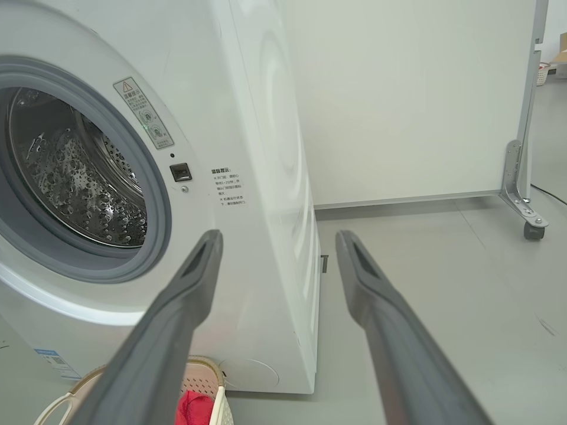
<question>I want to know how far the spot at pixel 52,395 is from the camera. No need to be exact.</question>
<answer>Roughly 58 centimeters from the viewpoint.</answer>
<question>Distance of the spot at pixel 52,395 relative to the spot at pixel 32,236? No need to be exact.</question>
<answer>My estimate is 41 centimeters.</answer>
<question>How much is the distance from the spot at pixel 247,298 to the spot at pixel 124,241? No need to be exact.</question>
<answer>Looks like 25 centimeters.</answer>
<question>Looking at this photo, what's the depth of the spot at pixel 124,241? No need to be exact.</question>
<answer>Depth: 47 centimeters.</answer>
